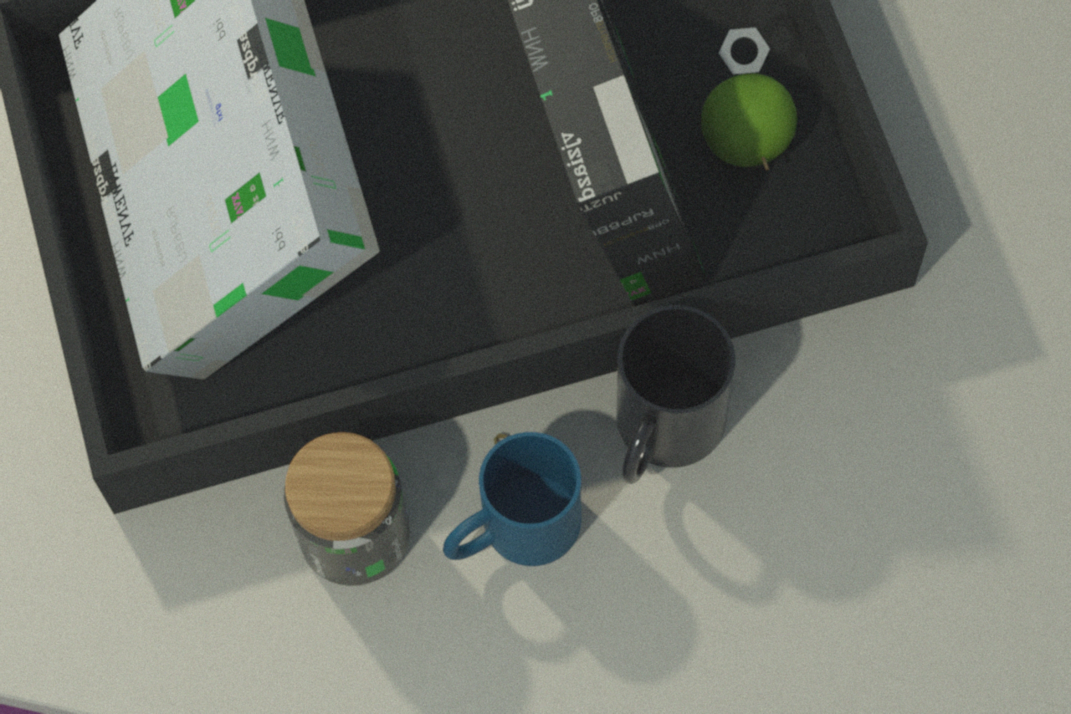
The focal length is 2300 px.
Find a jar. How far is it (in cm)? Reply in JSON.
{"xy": [346, 509], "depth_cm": 150.8}
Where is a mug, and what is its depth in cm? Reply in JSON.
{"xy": [673, 376], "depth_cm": 165.3}
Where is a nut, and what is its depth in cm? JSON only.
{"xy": [744, 34], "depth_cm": 167.5}
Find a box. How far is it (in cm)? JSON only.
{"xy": [215, 170], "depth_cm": 159.3}
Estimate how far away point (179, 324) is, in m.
1.60
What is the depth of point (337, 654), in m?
1.58
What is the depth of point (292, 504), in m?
1.51
